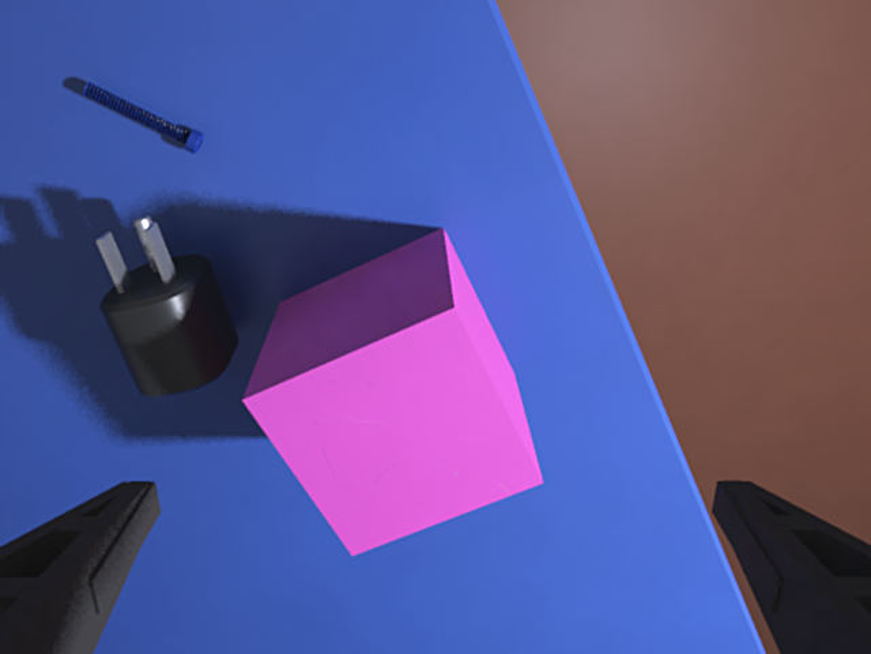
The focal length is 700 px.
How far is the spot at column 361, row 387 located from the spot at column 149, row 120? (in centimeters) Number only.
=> 9.4
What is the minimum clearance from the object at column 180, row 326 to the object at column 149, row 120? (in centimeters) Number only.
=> 2.1
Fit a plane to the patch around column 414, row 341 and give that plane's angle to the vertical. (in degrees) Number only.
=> 90
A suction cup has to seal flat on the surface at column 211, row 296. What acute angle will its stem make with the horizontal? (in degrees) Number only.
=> 0
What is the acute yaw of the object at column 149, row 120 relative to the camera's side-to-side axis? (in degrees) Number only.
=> 28
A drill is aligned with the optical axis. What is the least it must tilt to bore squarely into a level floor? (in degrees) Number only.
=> 27
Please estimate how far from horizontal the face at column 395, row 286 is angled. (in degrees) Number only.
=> 90
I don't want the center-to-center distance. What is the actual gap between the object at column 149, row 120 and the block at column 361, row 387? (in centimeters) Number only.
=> 5.0
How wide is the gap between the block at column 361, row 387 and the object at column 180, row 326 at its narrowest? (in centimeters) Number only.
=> 1.3
